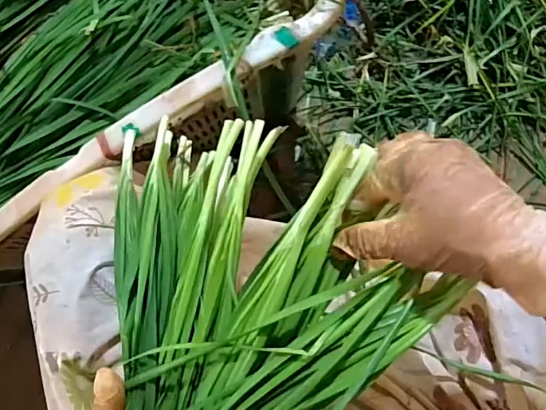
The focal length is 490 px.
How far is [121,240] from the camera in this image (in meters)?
0.34

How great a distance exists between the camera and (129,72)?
20.73 inches

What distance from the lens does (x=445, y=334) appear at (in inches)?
17.55

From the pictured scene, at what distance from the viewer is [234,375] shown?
0.934ft

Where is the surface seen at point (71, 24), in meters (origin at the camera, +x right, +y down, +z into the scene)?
(-0.244, -0.222, 0.529)

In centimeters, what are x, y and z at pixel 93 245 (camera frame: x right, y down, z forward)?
(-14.0, 2.9, 36.1)

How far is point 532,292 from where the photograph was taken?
0.22m

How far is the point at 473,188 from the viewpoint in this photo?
24.4 centimetres

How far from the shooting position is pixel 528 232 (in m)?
0.22

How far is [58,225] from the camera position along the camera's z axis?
0.37 metres

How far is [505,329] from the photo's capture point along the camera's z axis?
38.5 cm

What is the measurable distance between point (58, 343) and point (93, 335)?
31mm

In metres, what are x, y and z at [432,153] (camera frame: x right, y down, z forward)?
(0.088, -0.030, 0.263)
